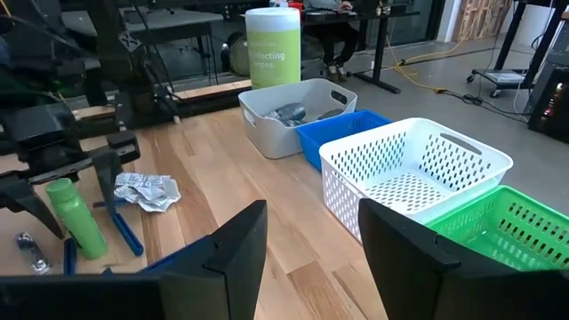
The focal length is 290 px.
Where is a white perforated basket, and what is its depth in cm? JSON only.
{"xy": [410, 164], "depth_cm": 45.9}
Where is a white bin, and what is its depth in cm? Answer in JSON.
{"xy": [323, 97], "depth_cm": 61.7}
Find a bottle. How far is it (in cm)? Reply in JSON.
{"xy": [68, 203], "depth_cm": 29.5}
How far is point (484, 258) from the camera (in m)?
0.062
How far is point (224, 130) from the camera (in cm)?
60.2
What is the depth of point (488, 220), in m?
0.347
